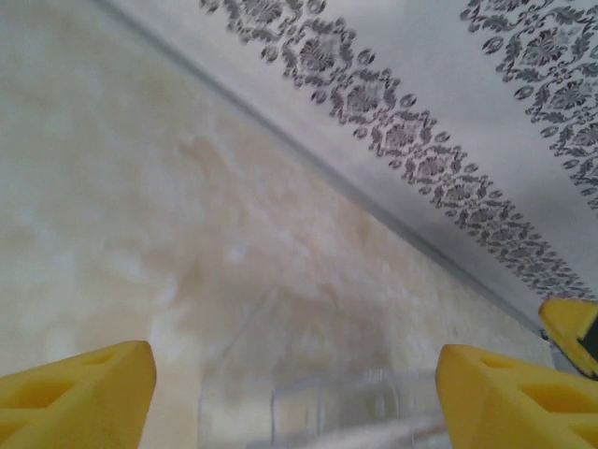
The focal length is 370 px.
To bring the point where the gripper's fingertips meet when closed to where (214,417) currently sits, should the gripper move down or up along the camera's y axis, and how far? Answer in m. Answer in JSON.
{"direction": "down", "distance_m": 0.078}

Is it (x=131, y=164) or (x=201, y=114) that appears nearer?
(x=131, y=164)

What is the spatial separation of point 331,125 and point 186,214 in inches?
7.22

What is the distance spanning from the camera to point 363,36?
0.290m

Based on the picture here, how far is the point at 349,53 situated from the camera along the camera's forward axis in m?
0.303

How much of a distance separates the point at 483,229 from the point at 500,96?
0.699 feet

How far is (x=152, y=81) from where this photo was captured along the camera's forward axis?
27.1 cm

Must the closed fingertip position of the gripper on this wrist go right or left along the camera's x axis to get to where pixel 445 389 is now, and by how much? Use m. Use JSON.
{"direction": "right", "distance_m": 0.037}

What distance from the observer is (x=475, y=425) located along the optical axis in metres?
0.076

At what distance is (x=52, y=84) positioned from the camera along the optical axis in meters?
0.219

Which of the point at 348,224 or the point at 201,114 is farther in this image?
the point at 348,224

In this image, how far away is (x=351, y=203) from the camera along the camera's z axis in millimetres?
394

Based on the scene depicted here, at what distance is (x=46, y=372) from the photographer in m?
0.073

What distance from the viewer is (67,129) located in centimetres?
21.6

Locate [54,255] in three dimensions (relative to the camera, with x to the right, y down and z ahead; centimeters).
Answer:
(-12.4, 1.5, 18.9)

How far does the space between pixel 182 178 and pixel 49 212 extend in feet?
0.286

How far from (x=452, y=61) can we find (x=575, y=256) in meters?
0.391

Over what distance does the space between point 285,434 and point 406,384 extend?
0.158 metres

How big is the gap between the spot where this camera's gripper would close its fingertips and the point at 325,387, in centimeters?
21.0

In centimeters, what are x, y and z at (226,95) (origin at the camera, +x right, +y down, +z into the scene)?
(-5.8, -11.5, 32.1)

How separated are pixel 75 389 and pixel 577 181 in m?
0.490

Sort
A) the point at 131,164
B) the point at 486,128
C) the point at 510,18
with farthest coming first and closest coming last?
the point at 486,128
the point at 510,18
the point at 131,164

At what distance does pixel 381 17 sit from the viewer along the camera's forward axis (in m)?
0.276

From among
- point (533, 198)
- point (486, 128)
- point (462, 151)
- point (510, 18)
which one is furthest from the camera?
point (533, 198)

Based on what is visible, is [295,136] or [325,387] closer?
[325,387]

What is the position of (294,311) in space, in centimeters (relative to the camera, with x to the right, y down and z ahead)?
(0.2, 6.6, 28.7)

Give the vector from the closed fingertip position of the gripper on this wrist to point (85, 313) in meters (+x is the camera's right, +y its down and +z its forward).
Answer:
(-0.109, 0.011, 0.096)
